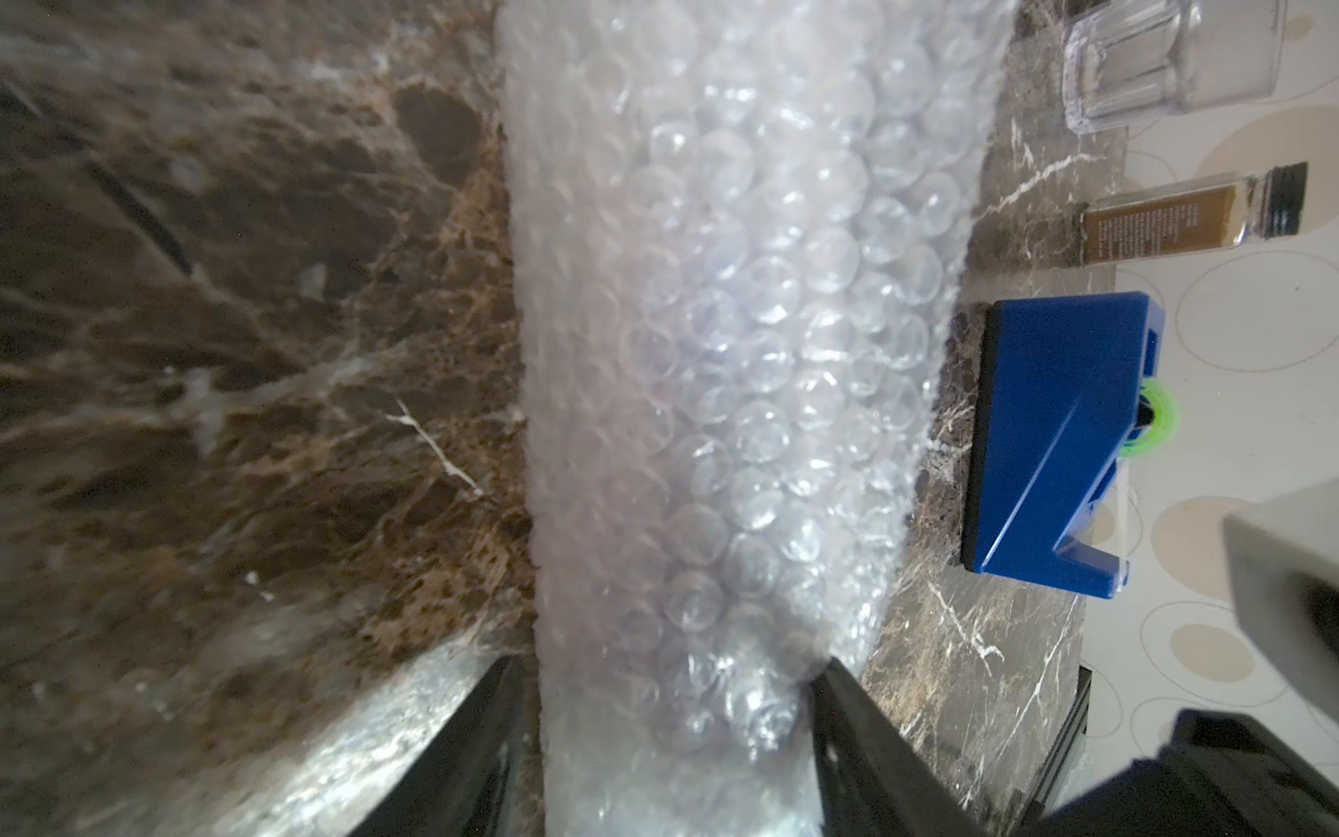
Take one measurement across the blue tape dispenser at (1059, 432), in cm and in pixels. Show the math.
Actual size ≈ 14.6 cm
Endpoints: (1039, 583), (1079, 296)
Size in the image = √((1079 − 1039)² + (583 − 296)²) = 290 px
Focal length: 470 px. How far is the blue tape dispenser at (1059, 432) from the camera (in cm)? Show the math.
Depth = focal length × actual size / size in the image = 470 × 14.6 / 290 = 23.7 cm
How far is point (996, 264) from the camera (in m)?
0.277
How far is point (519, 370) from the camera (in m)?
0.109
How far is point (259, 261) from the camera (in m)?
0.080
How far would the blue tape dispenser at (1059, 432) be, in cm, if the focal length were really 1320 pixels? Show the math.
Depth = focal length × actual size / size in the image = 1320 × 14.6 / 290 = 66.5 cm
